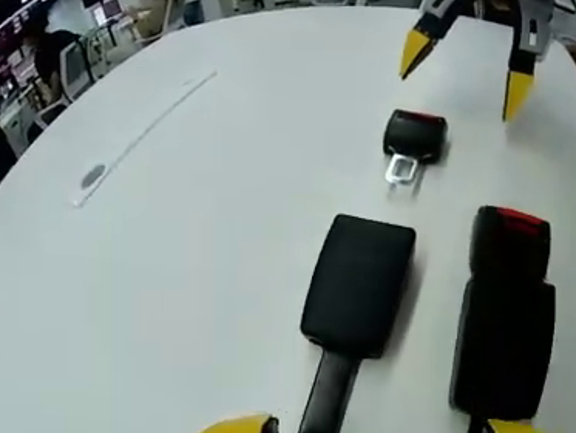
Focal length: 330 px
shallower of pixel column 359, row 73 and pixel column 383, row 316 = pixel column 383, row 316
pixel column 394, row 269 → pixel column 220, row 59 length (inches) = 19.7
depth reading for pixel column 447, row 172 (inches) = 9.6
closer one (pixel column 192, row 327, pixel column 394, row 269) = pixel column 394, row 269
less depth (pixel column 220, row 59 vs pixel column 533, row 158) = pixel column 533, row 158
